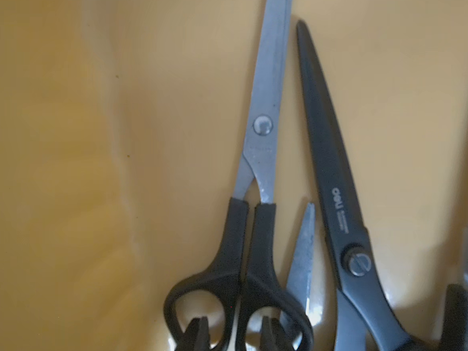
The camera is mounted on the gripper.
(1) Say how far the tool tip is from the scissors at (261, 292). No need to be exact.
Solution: ~0.01 meters.
